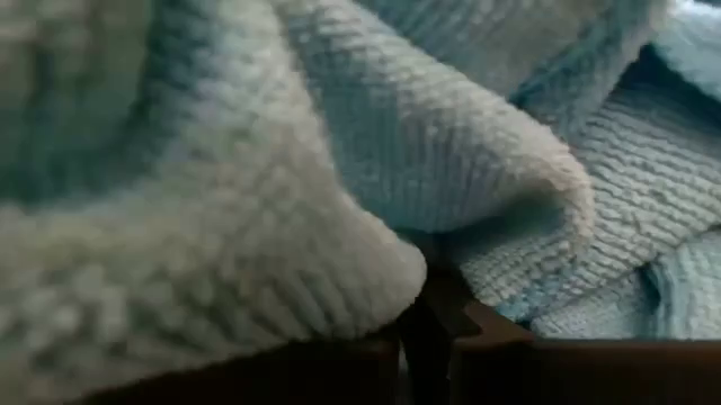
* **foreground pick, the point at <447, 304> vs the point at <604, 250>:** the point at <447, 304>
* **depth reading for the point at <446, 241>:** 9 centimetres
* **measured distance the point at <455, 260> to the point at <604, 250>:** 4 centimetres
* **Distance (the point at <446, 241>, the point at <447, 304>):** 2 centimetres
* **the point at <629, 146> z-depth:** 10 centimetres
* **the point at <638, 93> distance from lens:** 10 centimetres
